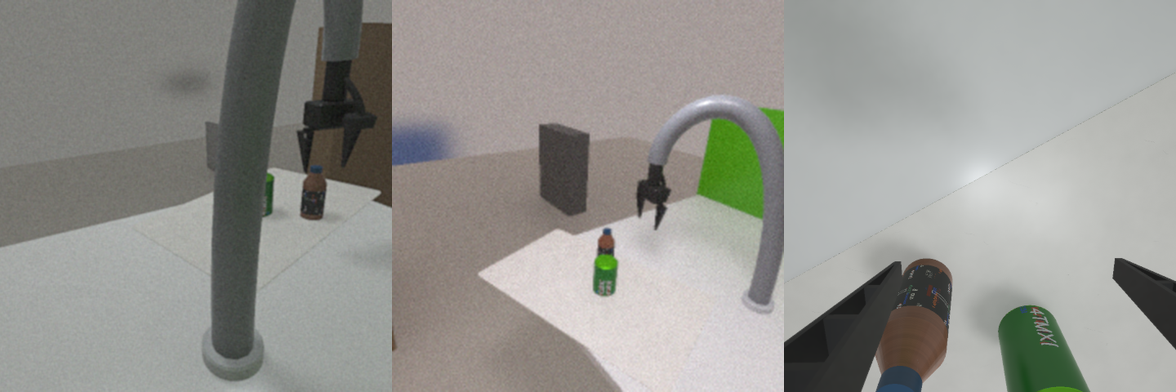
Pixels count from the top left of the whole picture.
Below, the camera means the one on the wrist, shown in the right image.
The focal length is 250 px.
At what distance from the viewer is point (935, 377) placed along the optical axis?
333 millimetres

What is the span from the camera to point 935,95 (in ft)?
0.823

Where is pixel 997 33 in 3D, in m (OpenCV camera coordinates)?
(0.016, -0.154, 0.241)

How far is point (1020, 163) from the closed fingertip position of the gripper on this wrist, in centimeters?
18.0

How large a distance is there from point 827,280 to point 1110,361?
372 millimetres

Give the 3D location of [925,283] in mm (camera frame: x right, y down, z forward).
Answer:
(-53, 85, 243)

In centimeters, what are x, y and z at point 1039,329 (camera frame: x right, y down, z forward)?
(6.2, 14.1, 27.1)

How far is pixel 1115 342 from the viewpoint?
0.333 meters

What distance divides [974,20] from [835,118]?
0.547 feet

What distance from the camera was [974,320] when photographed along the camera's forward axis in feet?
1.033

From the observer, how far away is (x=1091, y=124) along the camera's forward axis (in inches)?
10.43

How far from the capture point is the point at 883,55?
9.44 inches

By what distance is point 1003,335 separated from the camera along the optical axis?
29.1 cm

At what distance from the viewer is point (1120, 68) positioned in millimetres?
255

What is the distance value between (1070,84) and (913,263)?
0.252 meters

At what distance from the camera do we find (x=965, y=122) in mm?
259

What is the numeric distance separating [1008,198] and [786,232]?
252mm

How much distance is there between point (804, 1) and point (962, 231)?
26.7cm

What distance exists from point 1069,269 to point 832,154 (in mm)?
294
